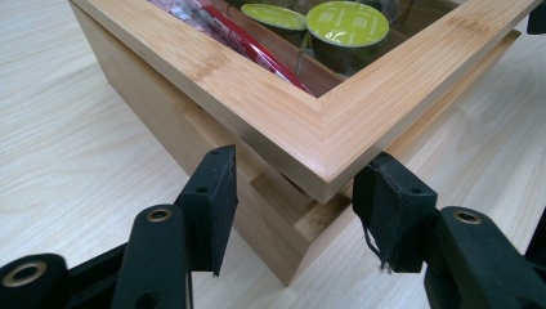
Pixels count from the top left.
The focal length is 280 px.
Need depth of point (150, 48) from the camera. I need it in millimeters.
Roughly 111 mm.

Please compare point (58, 50) and point (394, 197) and say which is nearer to the camera.
Point (394, 197).

From this vantage point, how far off is point (77, 44) in millimeters?
Roughly 282 mm.

What's the straight distance from point (394, 197) over to point (58, 50) in millimeters?
Roughly 335 mm.

Report the depth value at point (182, 202). I need it in millimeters.
Roughly 73 mm.

Distance, point (182, 202) to point (448, 144) in millimeters?
Roughly 233 mm.

Depth of point (452, 168) from the viewer in millimeters?
Roughly 217 mm.

